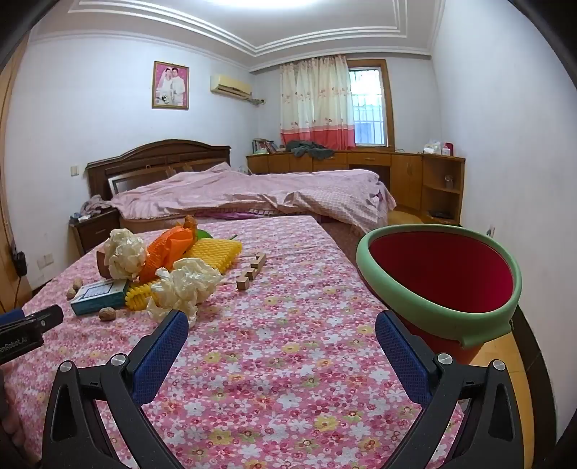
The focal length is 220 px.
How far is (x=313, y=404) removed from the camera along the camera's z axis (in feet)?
0.360

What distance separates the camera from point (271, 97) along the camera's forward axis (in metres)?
3.310

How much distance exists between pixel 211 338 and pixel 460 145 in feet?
8.842

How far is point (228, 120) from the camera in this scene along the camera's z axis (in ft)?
9.828

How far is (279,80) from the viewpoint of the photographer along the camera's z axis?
3.119 metres

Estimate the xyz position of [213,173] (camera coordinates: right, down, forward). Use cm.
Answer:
(-83.0, -87.3, 246.0)

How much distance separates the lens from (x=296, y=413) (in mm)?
106

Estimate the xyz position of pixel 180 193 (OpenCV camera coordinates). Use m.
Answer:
(-0.826, -0.430, 1.613)

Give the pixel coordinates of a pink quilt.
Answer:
(252, 191)

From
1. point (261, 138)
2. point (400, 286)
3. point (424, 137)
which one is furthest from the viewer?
point (261, 138)

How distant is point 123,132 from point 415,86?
3.820m

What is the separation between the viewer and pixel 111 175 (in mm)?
1574

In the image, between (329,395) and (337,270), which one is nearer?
(329,395)

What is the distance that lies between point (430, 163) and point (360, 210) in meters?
2.098

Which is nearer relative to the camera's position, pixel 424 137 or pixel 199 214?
pixel 199 214

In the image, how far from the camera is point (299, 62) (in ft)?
9.110

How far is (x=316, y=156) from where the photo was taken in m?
3.055

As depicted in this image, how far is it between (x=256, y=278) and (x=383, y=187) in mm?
2031
